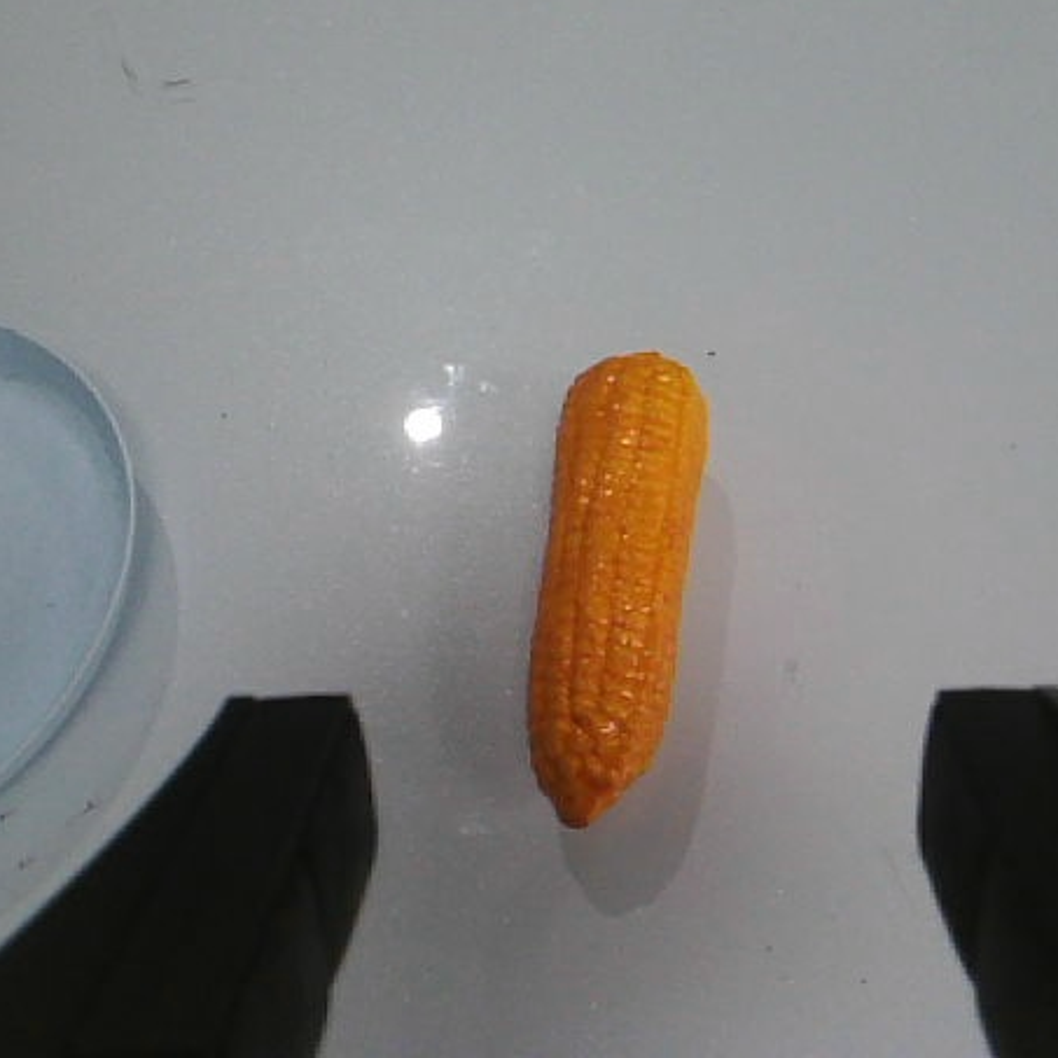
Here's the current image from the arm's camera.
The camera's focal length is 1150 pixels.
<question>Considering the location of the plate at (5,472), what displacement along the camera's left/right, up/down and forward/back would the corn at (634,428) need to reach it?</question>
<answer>20.0 cm left, 1.3 cm down and 4.8 cm forward</answer>
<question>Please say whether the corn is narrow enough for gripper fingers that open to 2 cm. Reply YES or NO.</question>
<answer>NO</answer>
